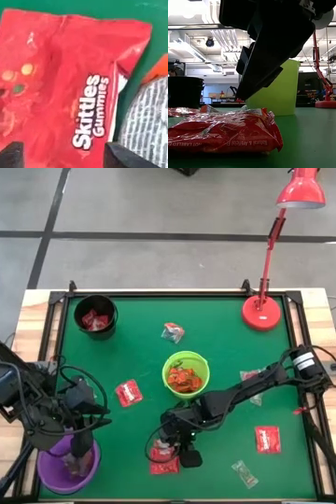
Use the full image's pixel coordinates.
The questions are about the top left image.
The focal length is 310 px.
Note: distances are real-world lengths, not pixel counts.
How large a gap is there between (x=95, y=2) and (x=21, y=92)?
6.0 centimetres

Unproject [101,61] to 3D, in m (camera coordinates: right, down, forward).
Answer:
(0.007, -0.010, 0.140)

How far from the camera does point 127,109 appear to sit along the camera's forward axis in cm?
14.4

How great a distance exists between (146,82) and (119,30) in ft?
0.088

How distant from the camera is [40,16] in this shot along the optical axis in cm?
16.2

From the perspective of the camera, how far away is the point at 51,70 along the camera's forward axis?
14.6 cm

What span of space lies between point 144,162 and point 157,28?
0.081 meters

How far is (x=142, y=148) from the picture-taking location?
0.122m

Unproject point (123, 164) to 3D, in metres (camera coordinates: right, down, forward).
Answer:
(0.011, 0.023, 0.088)

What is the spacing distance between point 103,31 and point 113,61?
1.7 cm

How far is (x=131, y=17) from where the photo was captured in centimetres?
15.7

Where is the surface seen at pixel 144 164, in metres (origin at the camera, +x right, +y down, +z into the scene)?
(0.017, 0.023, 0.088)

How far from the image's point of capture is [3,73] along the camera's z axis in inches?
6.10

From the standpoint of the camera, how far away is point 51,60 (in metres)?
0.149

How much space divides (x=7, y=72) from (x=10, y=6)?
0.044m

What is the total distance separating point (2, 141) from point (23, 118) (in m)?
0.015

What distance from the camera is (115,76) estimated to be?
0.443 feet

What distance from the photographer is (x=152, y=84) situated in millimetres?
128
